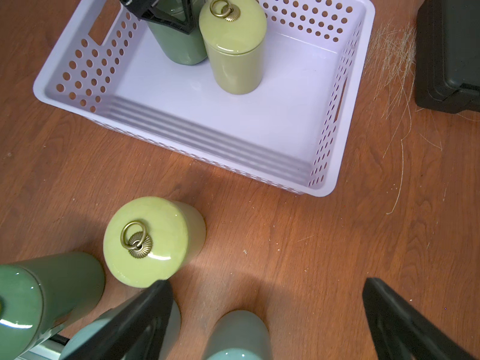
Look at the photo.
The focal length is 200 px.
Question: For the green canister at column 45, row 291 to be deleted by the crop, which half of the frame should be trimmed off, right or left?
Answer: Left.

Question: If only the left half of the picture were blacked out, would the green canister at column 45, row 291 be mostly blacked out too?
Answer: Yes.

Question: To crop the green canister at column 45, row 291 out of the photo while keeping the round yellow-green lid at column 235, row 36, which edge should you trim from: bottom or top?
Answer: Bottom.

